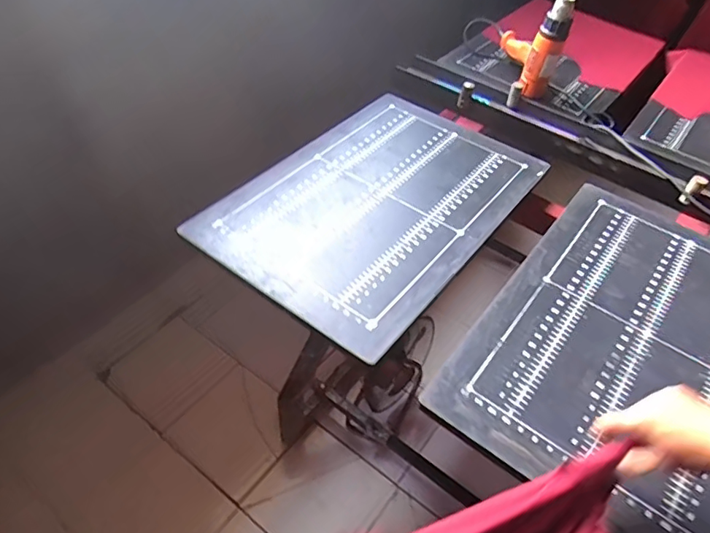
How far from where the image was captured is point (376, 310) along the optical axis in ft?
2.559

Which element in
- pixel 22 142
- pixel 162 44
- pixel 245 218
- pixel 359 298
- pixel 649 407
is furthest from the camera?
pixel 162 44

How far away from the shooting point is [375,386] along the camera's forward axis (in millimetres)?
1537

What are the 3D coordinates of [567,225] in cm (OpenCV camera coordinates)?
(38.3, -7.3, 94.9)

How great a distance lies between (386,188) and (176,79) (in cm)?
121.2

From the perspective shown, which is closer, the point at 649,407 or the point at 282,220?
the point at 649,407

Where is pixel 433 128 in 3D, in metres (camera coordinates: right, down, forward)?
(0.171, -0.302, 1.148)

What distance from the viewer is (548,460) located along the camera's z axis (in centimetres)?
63.4

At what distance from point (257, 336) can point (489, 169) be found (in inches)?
42.21

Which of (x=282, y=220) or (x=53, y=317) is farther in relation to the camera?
(x=53, y=317)

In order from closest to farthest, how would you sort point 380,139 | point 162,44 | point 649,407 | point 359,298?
point 649,407, point 359,298, point 380,139, point 162,44

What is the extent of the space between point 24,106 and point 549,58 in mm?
1472

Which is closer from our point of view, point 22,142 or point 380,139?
point 380,139

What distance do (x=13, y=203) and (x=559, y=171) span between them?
1.515 meters

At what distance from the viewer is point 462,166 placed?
105.4cm

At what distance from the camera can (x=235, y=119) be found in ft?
6.361

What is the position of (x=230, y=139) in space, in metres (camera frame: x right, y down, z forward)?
(-0.461, -0.471, 1.943)

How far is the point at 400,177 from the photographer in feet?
3.331

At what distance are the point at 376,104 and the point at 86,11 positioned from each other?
1092mm

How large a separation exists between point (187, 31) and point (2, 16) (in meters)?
0.535

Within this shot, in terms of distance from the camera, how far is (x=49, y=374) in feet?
5.232

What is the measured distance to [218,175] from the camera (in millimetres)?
1900

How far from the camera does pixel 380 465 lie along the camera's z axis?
1523mm
